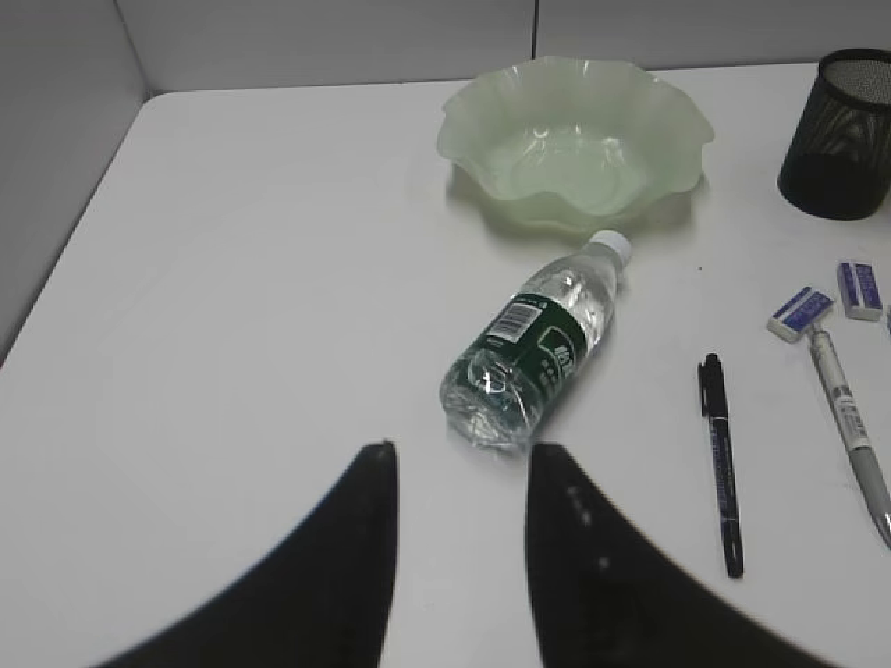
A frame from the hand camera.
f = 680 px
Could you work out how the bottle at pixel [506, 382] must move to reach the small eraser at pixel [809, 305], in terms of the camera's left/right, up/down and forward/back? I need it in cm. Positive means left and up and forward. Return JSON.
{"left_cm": -20.9, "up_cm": 4.2, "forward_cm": 8.7}
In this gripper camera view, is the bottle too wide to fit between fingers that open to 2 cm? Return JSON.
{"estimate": true}
